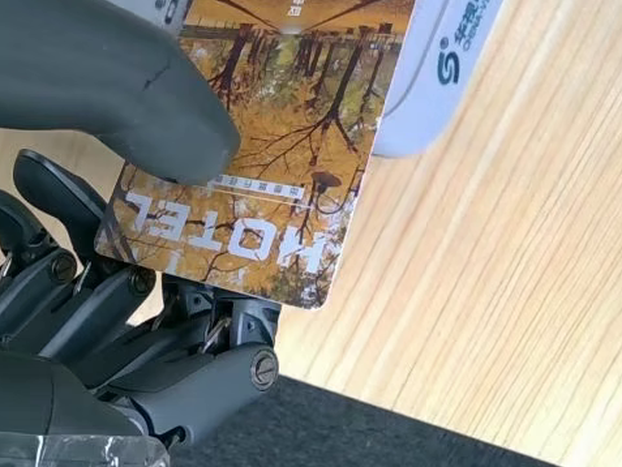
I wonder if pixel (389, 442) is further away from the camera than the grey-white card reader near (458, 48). Yes.
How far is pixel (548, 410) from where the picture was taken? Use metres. 0.260 metres.
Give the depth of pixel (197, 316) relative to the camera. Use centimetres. 13.2 centimetres.
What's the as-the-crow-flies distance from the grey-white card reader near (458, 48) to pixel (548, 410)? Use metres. 0.161 metres.
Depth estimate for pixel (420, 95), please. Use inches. 7.9 inches.
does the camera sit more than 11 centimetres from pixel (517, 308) Yes.
